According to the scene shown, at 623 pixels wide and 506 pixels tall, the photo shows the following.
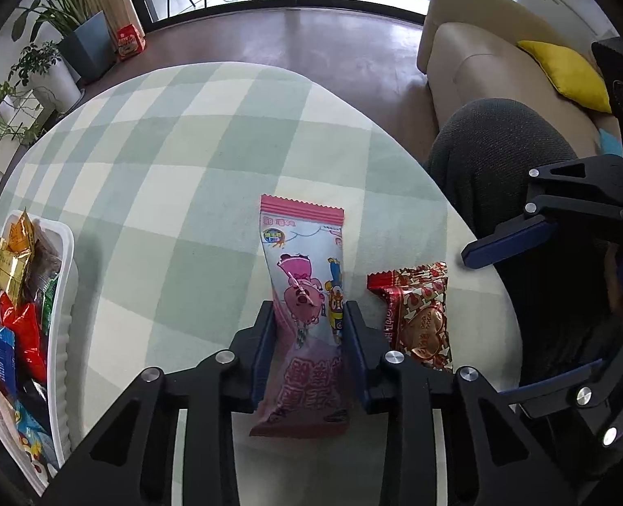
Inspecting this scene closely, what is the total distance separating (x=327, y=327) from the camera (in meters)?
0.101

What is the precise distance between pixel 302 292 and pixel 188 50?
1864 millimetres

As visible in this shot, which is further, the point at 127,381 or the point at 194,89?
the point at 194,89

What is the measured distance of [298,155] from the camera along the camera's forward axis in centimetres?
16.7

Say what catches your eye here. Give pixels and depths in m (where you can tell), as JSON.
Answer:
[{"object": "long pink snack packet", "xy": [302, 269], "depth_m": 0.107}, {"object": "beige sofa", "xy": [479, 65], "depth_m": 0.463}, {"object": "white tray", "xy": [65, 294]}, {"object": "green checked tablecloth", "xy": [186, 188], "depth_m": 0.158}]

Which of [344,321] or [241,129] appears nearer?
[344,321]

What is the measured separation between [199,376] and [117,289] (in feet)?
0.397

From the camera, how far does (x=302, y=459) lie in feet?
0.347

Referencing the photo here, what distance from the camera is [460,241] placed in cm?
14.8

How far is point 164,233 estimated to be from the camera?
147 millimetres

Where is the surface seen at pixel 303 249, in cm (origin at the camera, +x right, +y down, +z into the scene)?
(-0.3, -0.1, 11.2)

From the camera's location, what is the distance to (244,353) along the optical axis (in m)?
0.079

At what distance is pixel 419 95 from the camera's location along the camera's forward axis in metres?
0.932

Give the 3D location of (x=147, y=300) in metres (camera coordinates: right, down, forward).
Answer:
(-0.104, 0.031, 0.132)

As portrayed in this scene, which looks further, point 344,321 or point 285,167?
point 285,167

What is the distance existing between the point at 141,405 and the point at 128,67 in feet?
7.242

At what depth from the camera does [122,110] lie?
194 millimetres

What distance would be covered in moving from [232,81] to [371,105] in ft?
2.892
